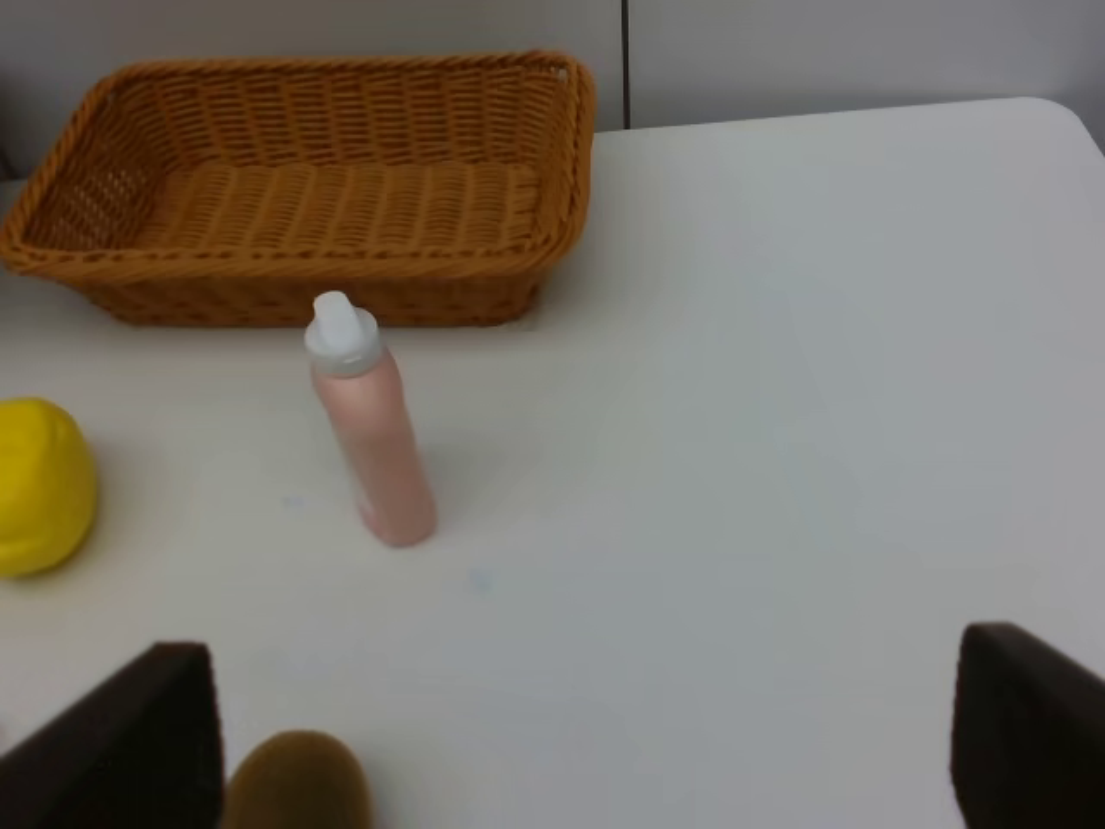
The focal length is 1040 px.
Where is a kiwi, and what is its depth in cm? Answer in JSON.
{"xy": [297, 781], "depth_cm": 35.1}
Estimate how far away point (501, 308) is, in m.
0.55
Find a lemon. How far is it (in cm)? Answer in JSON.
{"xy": [38, 484], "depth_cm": 43.6}
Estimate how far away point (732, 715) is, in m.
0.40
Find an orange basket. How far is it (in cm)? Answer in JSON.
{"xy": [69, 259], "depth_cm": 52.7}
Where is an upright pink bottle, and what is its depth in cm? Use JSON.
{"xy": [372, 423], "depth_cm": 40.3}
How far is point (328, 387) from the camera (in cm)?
39.7
